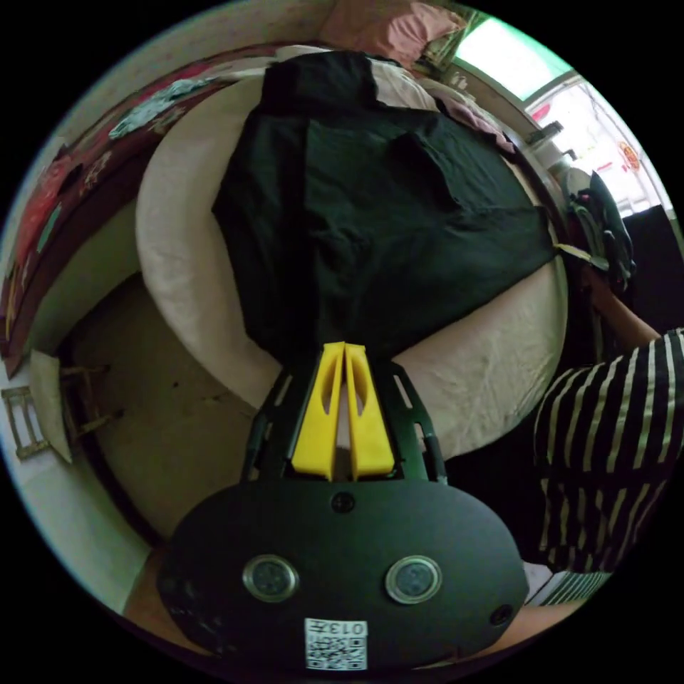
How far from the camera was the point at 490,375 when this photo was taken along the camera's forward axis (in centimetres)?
25.4

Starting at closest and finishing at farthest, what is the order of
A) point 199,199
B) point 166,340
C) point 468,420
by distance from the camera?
point 199,199 → point 468,420 → point 166,340

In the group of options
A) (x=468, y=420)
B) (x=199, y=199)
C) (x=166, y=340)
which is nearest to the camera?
(x=199, y=199)

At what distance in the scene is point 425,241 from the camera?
22.2 centimetres

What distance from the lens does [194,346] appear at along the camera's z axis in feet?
0.542

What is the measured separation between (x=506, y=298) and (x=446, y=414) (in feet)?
0.749

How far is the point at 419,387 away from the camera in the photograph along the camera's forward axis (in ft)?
0.728

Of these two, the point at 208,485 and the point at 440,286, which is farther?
the point at 208,485

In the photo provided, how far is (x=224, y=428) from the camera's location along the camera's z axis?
0.892 metres

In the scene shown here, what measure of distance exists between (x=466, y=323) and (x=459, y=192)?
25.2 cm

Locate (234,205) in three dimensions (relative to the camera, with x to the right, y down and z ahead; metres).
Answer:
(-0.117, -0.149, 0.160)

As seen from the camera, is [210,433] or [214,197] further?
[210,433]

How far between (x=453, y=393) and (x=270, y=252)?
269 millimetres

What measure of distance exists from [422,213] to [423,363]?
204 mm

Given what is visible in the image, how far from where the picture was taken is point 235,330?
0.175m

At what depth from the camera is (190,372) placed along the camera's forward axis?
2.827ft

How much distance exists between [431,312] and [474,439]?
0.676ft

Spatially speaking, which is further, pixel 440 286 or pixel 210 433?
pixel 210 433

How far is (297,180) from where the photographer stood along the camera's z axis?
18.3 cm

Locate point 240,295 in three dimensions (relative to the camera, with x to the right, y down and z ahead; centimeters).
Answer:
(-9.5, -4.7, 16.5)

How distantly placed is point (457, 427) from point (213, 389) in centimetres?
106.2

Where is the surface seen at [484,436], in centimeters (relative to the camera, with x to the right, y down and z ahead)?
(22.4, 14.2, 25.4)

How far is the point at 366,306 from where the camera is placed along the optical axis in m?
0.201
